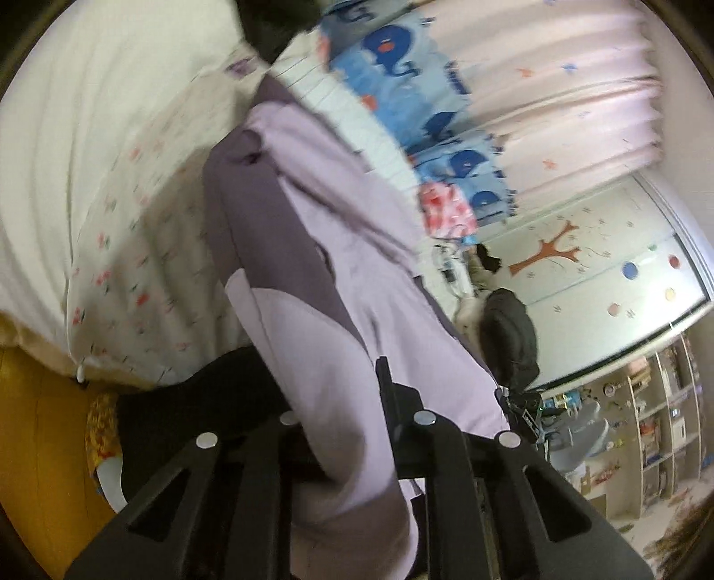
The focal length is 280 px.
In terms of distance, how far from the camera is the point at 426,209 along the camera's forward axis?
1147 millimetres

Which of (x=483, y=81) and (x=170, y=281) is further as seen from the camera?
(x=483, y=81)

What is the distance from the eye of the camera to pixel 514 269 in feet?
5.91

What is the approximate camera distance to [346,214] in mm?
433

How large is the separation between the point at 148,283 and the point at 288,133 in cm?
27.3

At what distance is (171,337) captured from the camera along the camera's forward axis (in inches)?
7.91

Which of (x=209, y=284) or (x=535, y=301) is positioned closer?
(x=209, y=284)

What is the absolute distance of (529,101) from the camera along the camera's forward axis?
0.94 meters

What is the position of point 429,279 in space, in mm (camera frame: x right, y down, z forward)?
(234, -64, 877)

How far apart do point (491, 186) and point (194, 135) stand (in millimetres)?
1661

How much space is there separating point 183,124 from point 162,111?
0.05 metres

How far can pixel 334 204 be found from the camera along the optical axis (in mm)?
406

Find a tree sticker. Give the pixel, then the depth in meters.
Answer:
(549, 254), 1.629 meters

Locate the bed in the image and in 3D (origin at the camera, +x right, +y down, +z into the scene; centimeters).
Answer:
[133,249], at (-18.4, -4.1, 16.6)

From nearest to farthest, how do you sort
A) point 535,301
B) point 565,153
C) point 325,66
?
point 325,66
point 565,153
point 535,301

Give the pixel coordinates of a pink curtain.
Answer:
[558,89]

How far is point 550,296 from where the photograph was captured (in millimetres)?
1557

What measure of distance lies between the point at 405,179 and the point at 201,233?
1.02m

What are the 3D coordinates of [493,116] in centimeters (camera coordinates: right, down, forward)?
(70.8, -95.5, 107.3)

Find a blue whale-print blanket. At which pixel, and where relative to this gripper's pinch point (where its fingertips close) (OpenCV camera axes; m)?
[401,76], offset (0.191, -1.014, 0.769)

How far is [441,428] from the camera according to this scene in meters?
0.08

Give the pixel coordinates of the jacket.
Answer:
[338,276]
